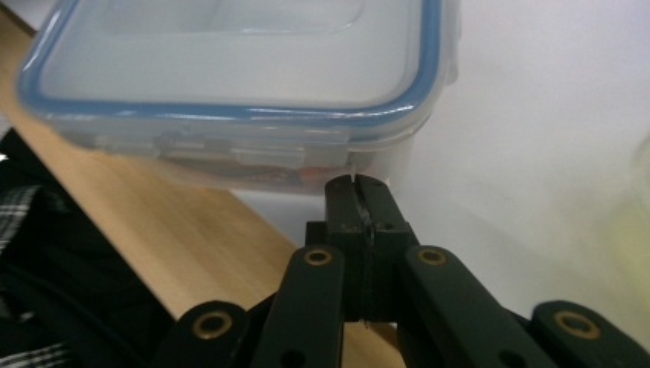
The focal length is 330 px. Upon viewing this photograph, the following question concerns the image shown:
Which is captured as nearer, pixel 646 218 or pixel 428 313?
pixel 428 313

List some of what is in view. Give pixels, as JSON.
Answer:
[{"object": "box", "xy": [230, 68]}]

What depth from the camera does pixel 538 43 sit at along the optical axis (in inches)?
6.08

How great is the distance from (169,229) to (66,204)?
0.132 meters

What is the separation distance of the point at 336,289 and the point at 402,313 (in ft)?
0.067

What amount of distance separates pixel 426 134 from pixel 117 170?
0.504 ft

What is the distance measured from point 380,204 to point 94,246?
0.219m

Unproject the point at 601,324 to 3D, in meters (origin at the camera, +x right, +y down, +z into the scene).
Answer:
(0.045, 0.023, 0.053)

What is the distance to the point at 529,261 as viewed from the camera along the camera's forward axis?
0.397 ft

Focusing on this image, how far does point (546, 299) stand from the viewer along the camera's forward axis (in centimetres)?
11.5

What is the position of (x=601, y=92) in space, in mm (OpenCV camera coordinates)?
(118, -39, 140)

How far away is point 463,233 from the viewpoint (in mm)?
129

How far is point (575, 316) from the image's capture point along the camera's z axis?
0.055m

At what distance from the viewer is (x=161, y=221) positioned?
6.10 inches

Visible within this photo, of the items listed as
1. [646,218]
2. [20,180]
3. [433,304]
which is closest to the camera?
[433,304]

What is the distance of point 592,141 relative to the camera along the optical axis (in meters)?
0.133

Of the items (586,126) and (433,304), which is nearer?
(433,304)

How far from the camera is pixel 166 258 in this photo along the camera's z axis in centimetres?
14.8
